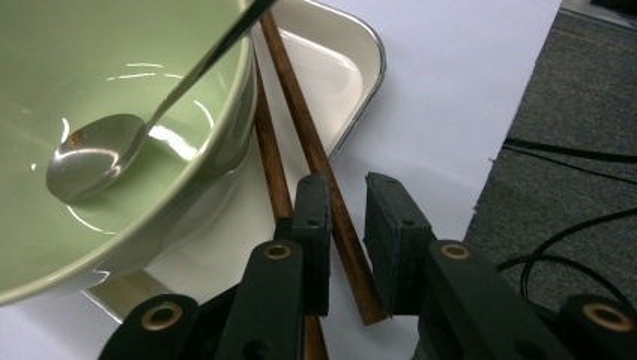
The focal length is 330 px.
(1) Between the spot at pixel (625,221) and the spot at pixel (36,227), what's closest to the camera? Reply in plain English.
Solution: Going with the spot at pixel (36,227).
(2) Give the 3D distance separating the spot at pixel (443,212) and the spot at pixel (229,206). I need it in inches. Reply in plain English.
Solution: Roughly 3.4 inches in a straight line.
(3) Distance from the spot at pixel (580,159) to the spot at pixel (36,227)? I need it in inches. Reply in plain English.
Solution: Roughly 40.5 inches.
(4) depth from camera for the spot at pixel (535,230)
I need it in inches. Reply in plain English.
Solution: Roughly 29.7 inches.
(5) Taking the spot at pixel (229,206) as the reference, how far behind it is the spot at pixel (580,159) in depth? I need it in inches. Reply in plain English.
Solution: About 26.5 inches.
(6) I need the actual distance from the spot at pixel (382,134) to the spot at pixel (535,230), not the on-screen one. I need it in inches. Reply in plain English.
Solution: I'd say 31.0 inches.
(7) How far off is the spot at pixel (382,134) from whoever took this picture? I need it in inches. Reply in plain English.
Solution: The depth is 5.7 inches.
(8) What depth would a depth sensor at the camera report for the spot at pixel (443,212)? I need it in inches. Reply in plain English.
Solution: That's 5.1 inches.
